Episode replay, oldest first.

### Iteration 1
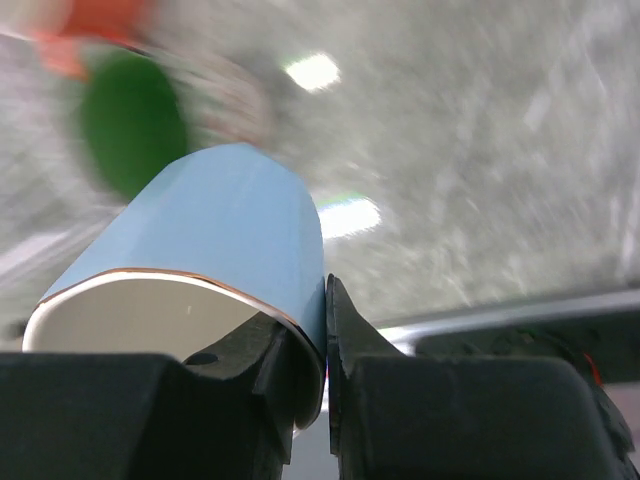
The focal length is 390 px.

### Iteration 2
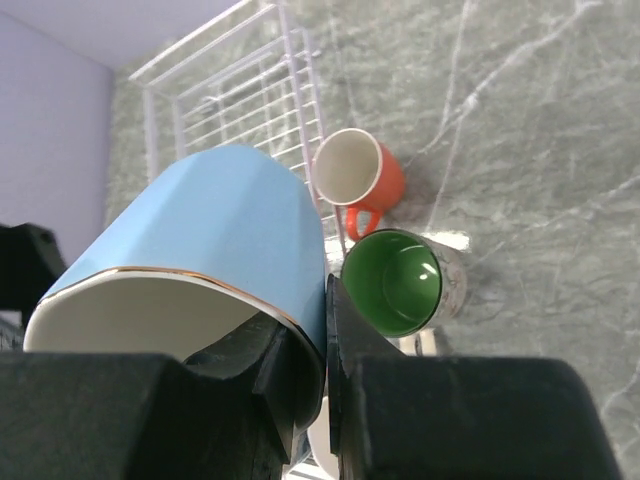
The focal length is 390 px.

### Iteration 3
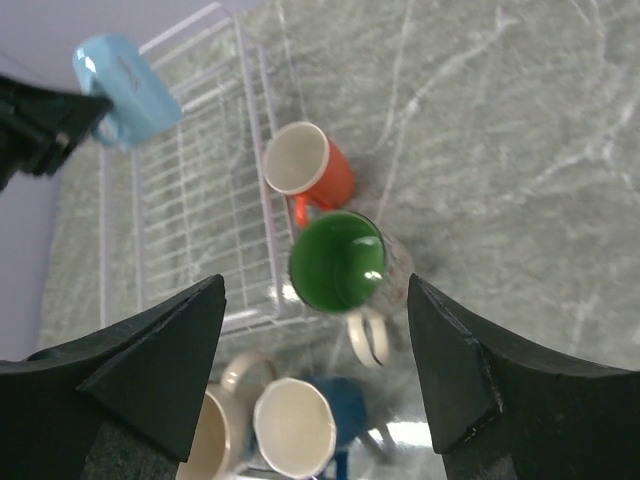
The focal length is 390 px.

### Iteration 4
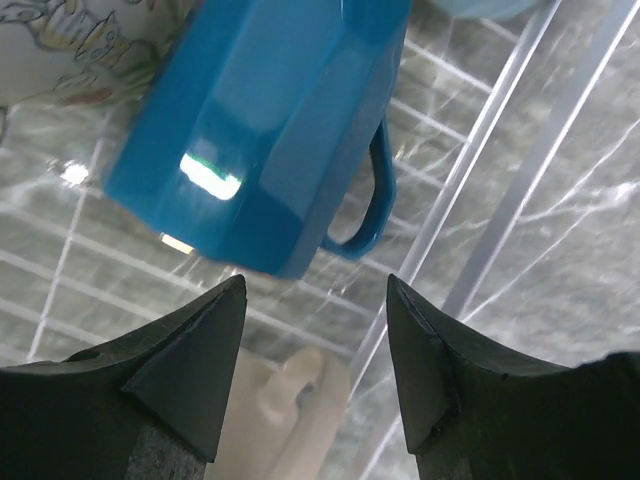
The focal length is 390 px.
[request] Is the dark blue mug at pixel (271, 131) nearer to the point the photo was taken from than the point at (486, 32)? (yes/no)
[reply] yes
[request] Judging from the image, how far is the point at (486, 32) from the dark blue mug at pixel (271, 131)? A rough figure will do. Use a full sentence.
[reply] The distance of the point at (486, 32) from the dark blue mug at pixel (271, 131) is about 18cm.
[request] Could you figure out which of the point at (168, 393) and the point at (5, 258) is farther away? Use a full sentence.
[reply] Comparing the point at (5, 258) and the point at (168, 393), the more distant object is the point at (5, 258).
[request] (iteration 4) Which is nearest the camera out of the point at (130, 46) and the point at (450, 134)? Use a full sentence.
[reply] Looking at the point at (130, 46) and the point at (450, 134), the camera sits closer to the point at (130, 46).
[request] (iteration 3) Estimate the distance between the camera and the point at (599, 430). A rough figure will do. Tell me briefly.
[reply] The camera is separated from the point at (599, 430) by 5cm.
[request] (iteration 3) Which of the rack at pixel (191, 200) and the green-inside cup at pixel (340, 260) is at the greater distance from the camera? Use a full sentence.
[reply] Comparing the green-inside cup at pixel (340, 260) and the rack at pixel (191, 200), the more distant object is the rack.
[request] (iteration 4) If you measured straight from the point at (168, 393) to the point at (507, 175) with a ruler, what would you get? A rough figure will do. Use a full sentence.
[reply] The distance from the point at (168, 393) to the point at (507, 175) is 24cm.
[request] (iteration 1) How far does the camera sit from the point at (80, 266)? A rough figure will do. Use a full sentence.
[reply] The point at (80, 266) has a depth from the camera of 10cm.
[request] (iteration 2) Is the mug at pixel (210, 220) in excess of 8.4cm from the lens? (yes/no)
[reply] yes
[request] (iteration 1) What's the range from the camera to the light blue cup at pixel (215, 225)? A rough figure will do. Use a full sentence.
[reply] Measured from the camera, the light blue cup at pixel (215, 225) is 11cm away.
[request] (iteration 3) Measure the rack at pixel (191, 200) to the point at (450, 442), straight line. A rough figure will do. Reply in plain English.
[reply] Straight-line distance, the rack at pixel (191, 200) to the point at (450, 442): 60cm.
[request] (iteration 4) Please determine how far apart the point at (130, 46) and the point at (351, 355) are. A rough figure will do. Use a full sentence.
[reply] The 3D distance between the point at (130, 46) and the point at (351, 355) comes to 22cm.
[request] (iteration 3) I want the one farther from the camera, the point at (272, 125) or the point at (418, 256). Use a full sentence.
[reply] In terms of distance to the camera, between the point at (272, 125) and the point at (418, 256) the larger belongs to the point at (272, 125).
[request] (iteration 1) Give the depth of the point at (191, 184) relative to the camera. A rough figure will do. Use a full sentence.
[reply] Looking through the camera, the point at (191, 184) is about 13cm away.
